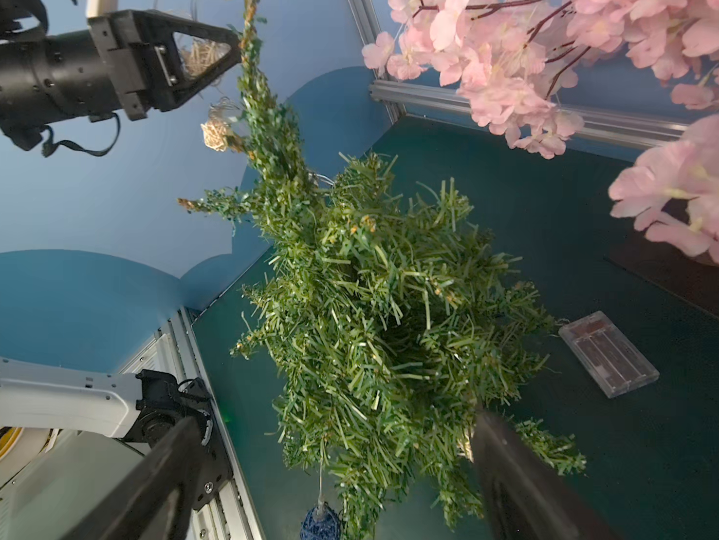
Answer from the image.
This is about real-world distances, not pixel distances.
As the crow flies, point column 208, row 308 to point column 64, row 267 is 0.28 m.
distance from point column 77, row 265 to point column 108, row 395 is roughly 0.34 m
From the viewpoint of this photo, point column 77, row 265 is 0.60 m away.
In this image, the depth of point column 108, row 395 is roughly 0.41 m.
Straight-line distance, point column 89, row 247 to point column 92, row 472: 0.41 m.
